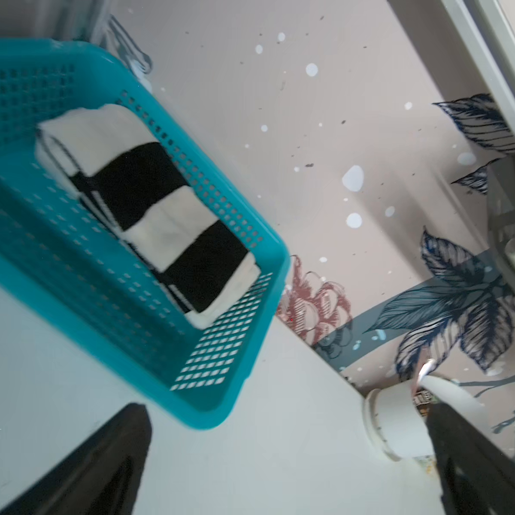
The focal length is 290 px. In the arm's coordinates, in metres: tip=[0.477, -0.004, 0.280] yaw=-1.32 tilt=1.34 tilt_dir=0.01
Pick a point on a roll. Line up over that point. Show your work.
Roll: pixel (147, 210)
Going straight down, the gripper lands at: (55, 493)
Offset right in the image ≈ -0.046 m (measured parallel to the ground, though from here the point appears right of the landing spot)
Offset up in the image ≈ 0.210 m
Image right, in the arm's axes = (cos(yaw), sin(yaw)) = (cos(-1.32), sin(-1.32)) = (0.248, -0.969)
Image up, in the arm's axes = (-sin(yaw), cos(yaw)) = (0.969, 0.248)
Move = offset right × image right + offset up × image up = -0.046 × (0.248, -0.969) + 0.210 × (0.969, 0.248) = (0.192, 0.097) m
Target = tip + move = (0.477, -0.004) + (0.192, 0.097) = (0.669, 0.093) m
Distance to move = √(0.192² + 0.097²) = 0.215 m
Lined up before moving (within 0.02 m)? 0.215 ≥ 0.02, so no
